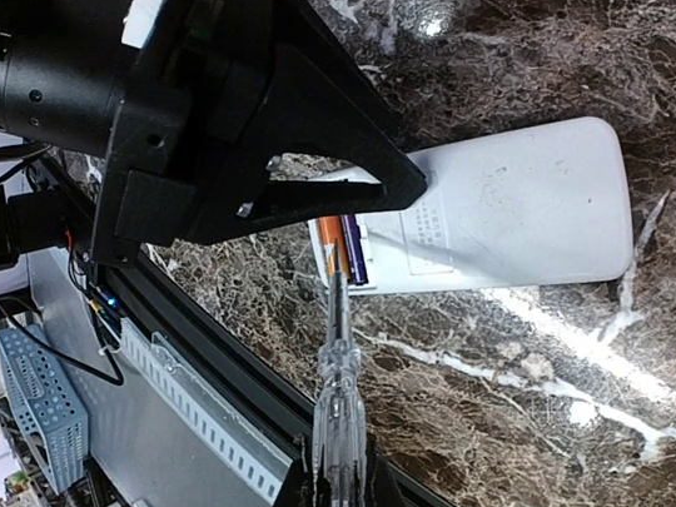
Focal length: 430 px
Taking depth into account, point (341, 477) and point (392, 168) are 3.6 inches apart.
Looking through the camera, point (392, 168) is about 5.2 inches away.
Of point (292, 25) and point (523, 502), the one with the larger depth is point (523, 502).
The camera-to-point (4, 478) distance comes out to 82.4 inches.
